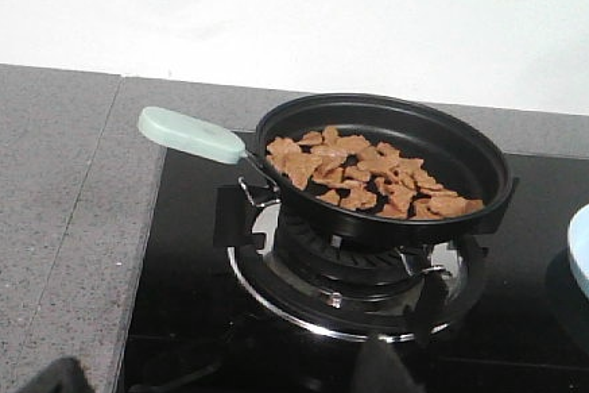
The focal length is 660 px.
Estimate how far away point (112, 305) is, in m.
0.429
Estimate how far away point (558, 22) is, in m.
0.641
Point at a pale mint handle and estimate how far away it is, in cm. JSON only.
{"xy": [173, 130], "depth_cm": 36.6}
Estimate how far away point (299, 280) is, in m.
0.439
